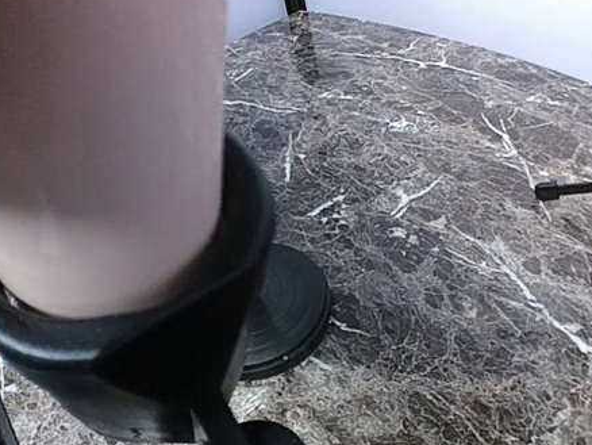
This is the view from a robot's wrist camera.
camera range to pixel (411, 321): 31 cm
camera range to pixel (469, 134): 45 cm
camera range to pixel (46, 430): 28 cm
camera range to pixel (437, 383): 27 cm
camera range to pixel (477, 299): 31 cm
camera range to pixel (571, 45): 51 cm
